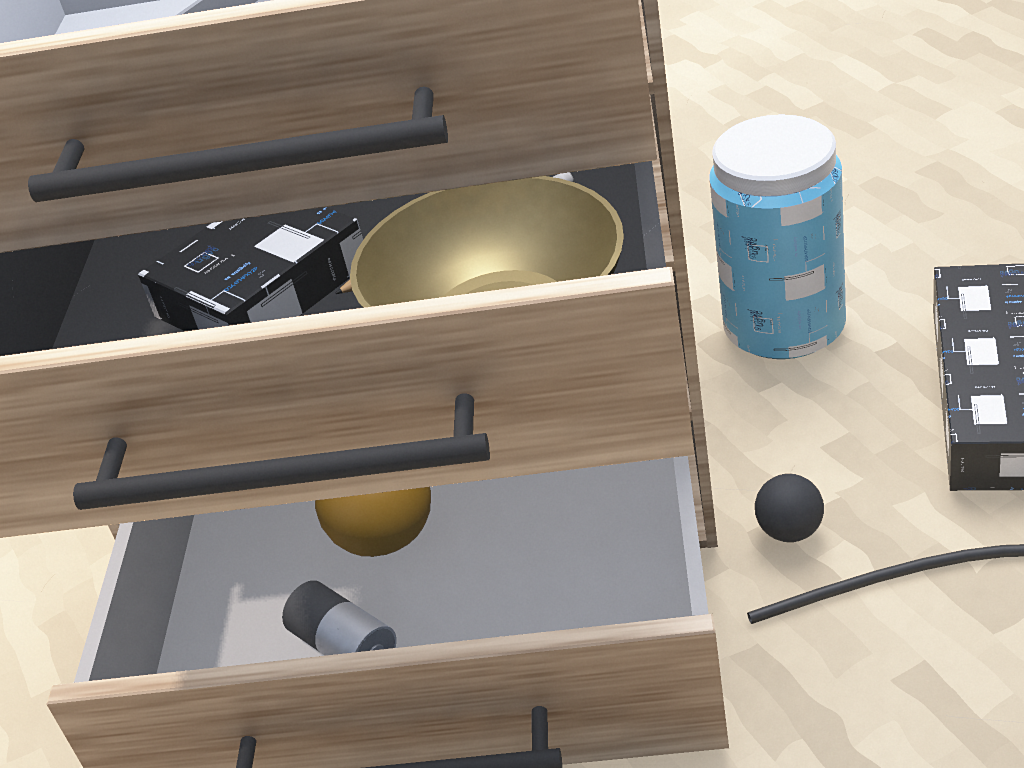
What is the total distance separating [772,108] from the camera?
48.81 inches

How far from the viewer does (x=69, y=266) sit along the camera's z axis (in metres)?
0.80

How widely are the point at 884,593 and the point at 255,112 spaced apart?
17.45 inches

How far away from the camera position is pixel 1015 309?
3.048 feet

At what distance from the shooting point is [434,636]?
84.0 cm

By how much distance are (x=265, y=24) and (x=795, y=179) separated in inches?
16.35

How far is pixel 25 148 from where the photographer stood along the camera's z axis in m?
0.62

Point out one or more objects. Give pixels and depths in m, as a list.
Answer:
- bowl (487, 241): 0.748 m
- jar (779, 235): 0.918 m

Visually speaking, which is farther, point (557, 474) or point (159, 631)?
point (557, 474)

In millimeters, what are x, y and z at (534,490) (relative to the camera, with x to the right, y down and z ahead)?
(14, 66, 919)

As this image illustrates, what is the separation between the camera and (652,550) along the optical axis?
0.86 metres

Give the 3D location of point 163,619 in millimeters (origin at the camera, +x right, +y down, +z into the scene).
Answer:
(-207, 140, 876)

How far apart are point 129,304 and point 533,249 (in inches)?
8.69

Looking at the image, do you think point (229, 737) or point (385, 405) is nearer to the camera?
point (385, 405)

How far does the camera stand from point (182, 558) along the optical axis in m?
0.92

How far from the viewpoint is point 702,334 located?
1024mm

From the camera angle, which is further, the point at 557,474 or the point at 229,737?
the point at 557,474

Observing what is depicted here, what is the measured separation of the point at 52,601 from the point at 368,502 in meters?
0.23
